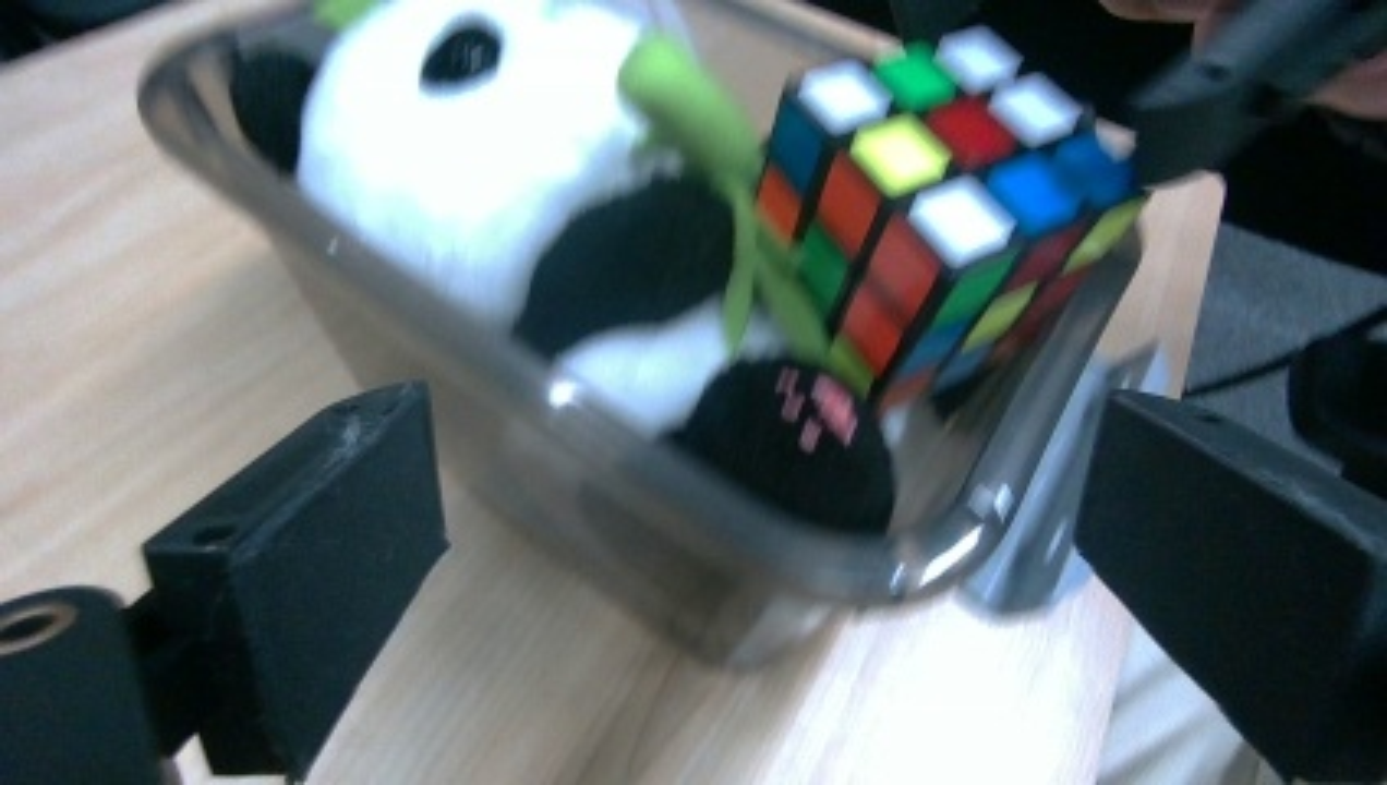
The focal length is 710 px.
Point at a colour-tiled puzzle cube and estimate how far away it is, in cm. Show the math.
Location: (947, 191)
Endpoints: (802, 267), (1094, 127)
Apparent size = √((1094 − 802)² + (267 − 127)²) = 324 px
True size ≈ 7.1 cm
Depth = focal length × true size / apparent size = 710 × 7.1 / 324 = 15.6 cm
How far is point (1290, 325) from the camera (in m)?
1.262
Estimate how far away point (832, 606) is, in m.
0.122
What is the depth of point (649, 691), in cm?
22.7
